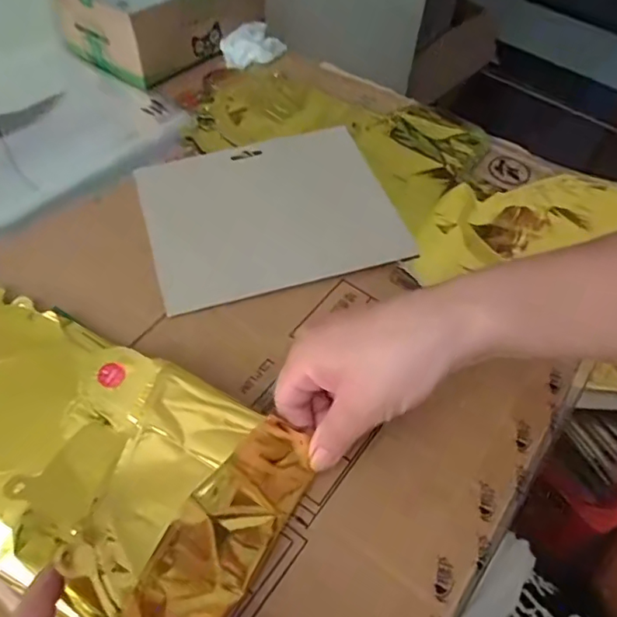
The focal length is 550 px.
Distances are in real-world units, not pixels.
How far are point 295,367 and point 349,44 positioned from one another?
896 mm

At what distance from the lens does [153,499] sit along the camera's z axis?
11.50 inches

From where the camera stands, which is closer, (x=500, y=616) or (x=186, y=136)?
(x=500, y=616)

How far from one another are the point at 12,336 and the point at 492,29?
868 millimetres

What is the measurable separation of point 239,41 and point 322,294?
1.124 ft

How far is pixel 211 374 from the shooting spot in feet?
1.196

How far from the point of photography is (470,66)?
994mm

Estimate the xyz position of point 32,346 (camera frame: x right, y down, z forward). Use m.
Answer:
(-0.178, 0.025, 0.355)

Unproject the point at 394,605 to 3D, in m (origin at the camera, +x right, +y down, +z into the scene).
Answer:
(0.044, 0.151, 0.281)

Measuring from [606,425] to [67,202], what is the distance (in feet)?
2.228

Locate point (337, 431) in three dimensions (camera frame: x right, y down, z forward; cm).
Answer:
(1.6, 6.7, 29.8)

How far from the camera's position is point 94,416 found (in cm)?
32.4

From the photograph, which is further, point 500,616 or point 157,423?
point 500,616

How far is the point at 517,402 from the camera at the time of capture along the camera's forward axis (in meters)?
0.358

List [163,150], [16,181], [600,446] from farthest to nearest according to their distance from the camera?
[600,446], [16,181], [163,150]

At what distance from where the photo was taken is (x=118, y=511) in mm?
281

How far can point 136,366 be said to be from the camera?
32.8 cm

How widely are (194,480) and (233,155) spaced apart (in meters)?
0.295

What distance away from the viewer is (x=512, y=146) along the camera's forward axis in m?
0.521

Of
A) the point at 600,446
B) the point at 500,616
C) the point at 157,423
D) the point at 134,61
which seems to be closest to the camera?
the point at 157,423

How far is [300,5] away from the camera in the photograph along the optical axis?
0.982m

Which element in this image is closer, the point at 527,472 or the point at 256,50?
the point at 527,472

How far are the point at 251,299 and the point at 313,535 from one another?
0.162 metres
